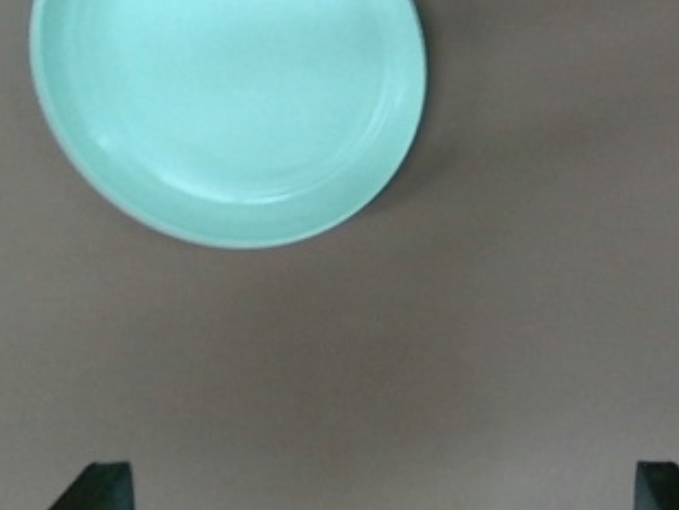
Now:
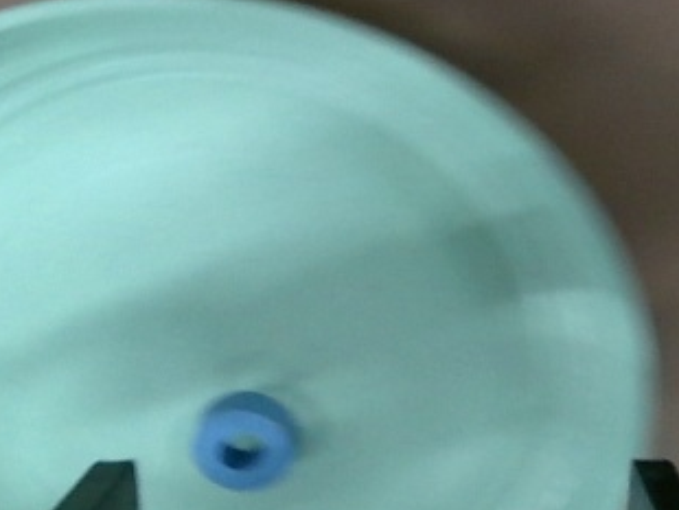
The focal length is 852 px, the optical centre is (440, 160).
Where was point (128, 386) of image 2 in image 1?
[198, 55]
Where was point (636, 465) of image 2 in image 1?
on the gripper
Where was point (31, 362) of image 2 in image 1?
[157, 35]
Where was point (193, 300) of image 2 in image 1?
[235, 18]
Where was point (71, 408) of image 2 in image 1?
[170, 61]
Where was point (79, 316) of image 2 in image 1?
[183, 17]
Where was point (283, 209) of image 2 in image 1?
out of view
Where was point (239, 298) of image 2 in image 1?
[255, 21]
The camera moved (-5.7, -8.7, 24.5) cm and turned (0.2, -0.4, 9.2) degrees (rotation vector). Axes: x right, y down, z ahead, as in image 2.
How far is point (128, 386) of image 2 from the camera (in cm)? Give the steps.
Match in image 1: (198, 55)
Lens distortion: small
Corrected for the turn = (198, 55) rotated by (-0.2, 0.4, -9.2) degrees = (191, 98)
Parallax in y = 98 - 386 = -288 px
Pixels from centre = 98 - 160 = -62 px
Depth = (focal length * move down - pixels from centre * move ahead) / parallax = (852 * (-8.7) - (-62) * 24.5) / (-288) = (-7412.4 - (-1519)) / (-288) = -5893.4 / (-288) = 20.5 cm
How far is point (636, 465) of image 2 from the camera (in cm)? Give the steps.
Match in image 1: it moves with the camera, so can't triangulate
Depth: about 14.5 cm
